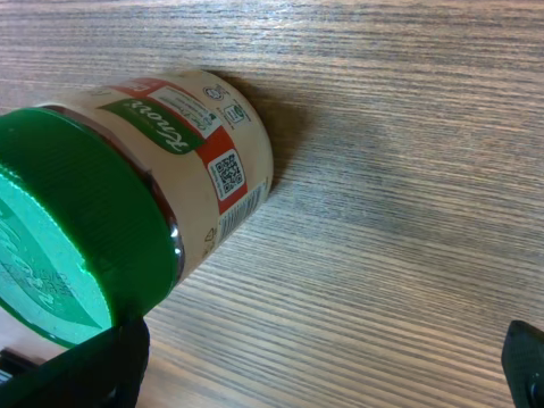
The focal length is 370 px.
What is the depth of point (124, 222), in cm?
8.6
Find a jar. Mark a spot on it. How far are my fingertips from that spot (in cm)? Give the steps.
Where the fingertips would meet: pixel (324, 338), depth ≈ 9.5 cm
Jar: pixel (118, 174), depth ≈ 8.8 cm
Ahead = object depth - fingertip depth = 8.8 - 9.5 = -0.7 cm
Right of the fingertips ≈ -4.9 cm
Down from the fingertips ≈ -4.2 cm
Straight-line distance = sqrt(ahead^2 + right^2 + down^2) = sqrt((-0.7)^2 + (-4.9)^2 + (-4.2)^2) = 6.5 cm
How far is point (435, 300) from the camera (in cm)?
15.6
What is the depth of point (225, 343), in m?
0.24
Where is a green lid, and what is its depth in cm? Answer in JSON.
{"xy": [70, 255], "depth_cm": 8.1}
